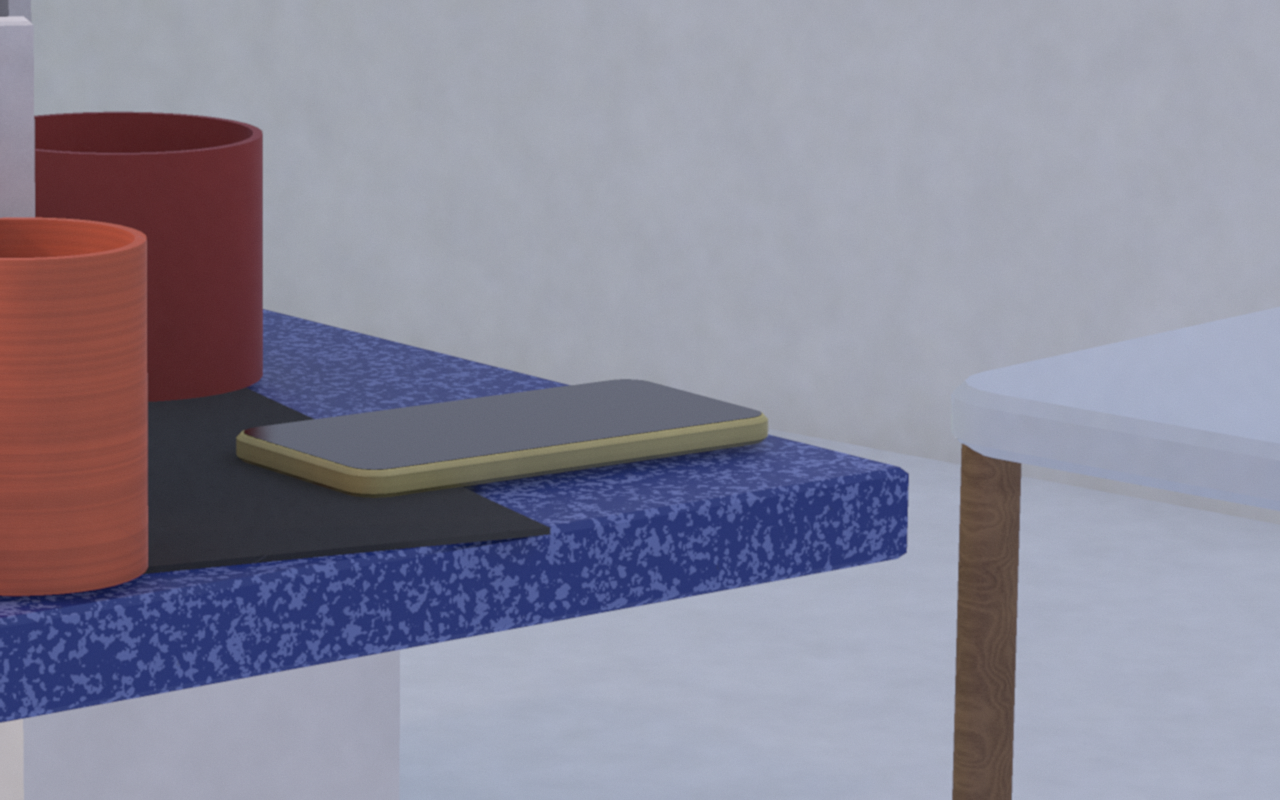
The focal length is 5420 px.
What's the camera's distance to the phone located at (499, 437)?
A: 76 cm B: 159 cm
B: 159 cm
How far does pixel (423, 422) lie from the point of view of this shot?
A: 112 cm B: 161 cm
B: 161 cm
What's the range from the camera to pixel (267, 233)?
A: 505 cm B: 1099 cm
A: 505 cm
